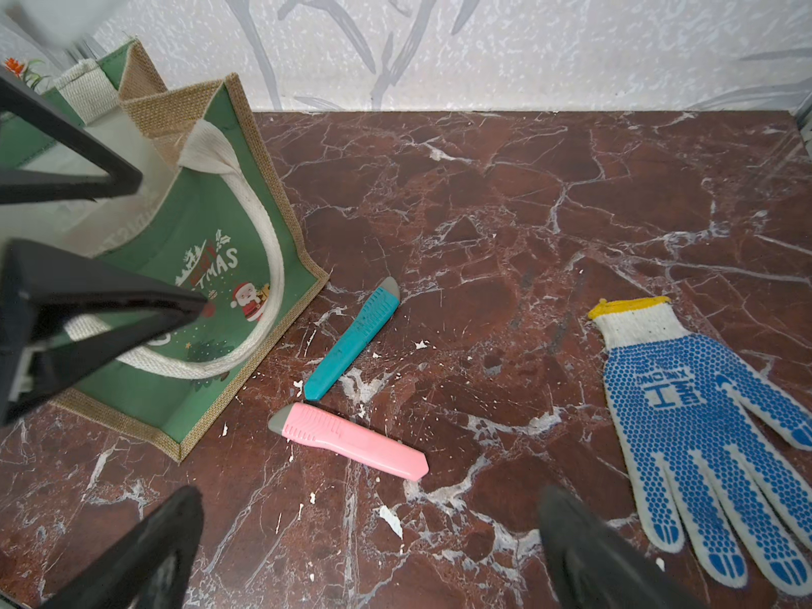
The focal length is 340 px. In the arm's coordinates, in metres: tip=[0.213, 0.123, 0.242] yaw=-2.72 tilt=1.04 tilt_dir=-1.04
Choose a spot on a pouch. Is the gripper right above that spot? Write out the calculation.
Pouch: at (207, 222)
Going straight down, the gripper lands at: (418, 528)
Gap right in the image ≈ -0.138 m
Gap up in the image ≈ 0.186 m
Image right, in the arm's axes = (cos(yaw), sin(yaw)) = (cos(-2.72), sin(-2.72)) = (-0.912, -0.409)
Image up, in the arm's axes = (-sin(yaw), cos(yaw)) = (0.409, -0.912)
Move = gap right × image right + gap up × image up = -0.138 × (-0.912, -0.409) + 0.186 × (0.409, -0.912) = (0.202, -0.113) m
New position = tip + move = (0.213, 0.123) + (0.202, -0.113) = (0.415, 0.010) m
Length of the move = √(0.202² + (-0.113)²) = 0.231 m
Lined up (within 0.02 m)? 0.231 ≥ 0.02, so no
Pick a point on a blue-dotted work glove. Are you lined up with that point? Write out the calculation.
Blue-dotted work glove: at (698, 410)
Going straight down, the gripper lands at: (418, 528)
Gap right in the image ≈ 0.247 m
Gap up in the image ≈ 0.082 m
Image right, in the arm's axes = (cos(yaw), sin(yaw)) = (cos(-2.72), sin(-2.72)) = (-0.912, -0.409)
Image up, in the arm's axes = (-sin(yaw), cos(yaw)) = (0.409, -0.912)
Move = gap right × image right + gap up × image up = 0.247 × (-0.912, -0.409) + 0.082 × (0.409, -0.912) = (-0.192, -0.176) m
New position = tip + move = (0.213, 0.123) + (-0.192, -0.176) = (0.021, -0.053) m
Length of the move = √((-0.192)² + (-0.176)²) = 0.260 m
Lined up (within 0.02 m)? 0.260 ≥ 0.02, so no
